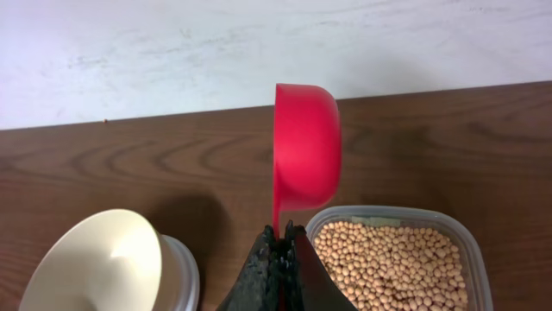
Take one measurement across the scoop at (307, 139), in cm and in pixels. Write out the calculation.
Physical size: about 4.5 cm
Edge pixels: (306, 209), (308, 86)
Size in pixels = sqrt((308 - 306)^2 + (209 - 86)^2) = 123 px
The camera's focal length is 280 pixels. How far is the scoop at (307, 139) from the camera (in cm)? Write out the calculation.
Distance = focal length * physical size / size in pixels = 280 * 4.5 / 123 = 10.2 cm
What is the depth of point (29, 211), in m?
0.513
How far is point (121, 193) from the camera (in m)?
0.479
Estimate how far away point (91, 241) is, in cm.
34.2
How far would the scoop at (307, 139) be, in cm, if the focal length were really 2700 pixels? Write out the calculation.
Distance = focal length * physical size / size in pixels = 2700 * 4.5 / 123 = 98.8 cm
